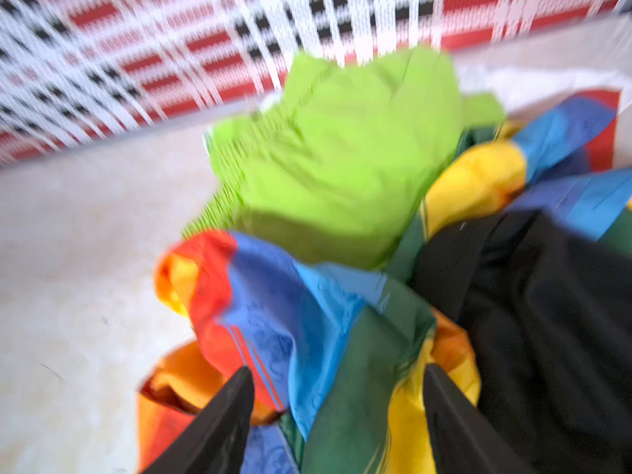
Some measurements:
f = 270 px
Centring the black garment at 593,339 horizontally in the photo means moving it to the left.
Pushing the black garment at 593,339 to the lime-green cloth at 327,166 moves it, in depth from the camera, farther
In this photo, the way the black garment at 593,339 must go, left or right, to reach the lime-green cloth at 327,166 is left.
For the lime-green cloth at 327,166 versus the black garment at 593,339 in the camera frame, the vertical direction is up.
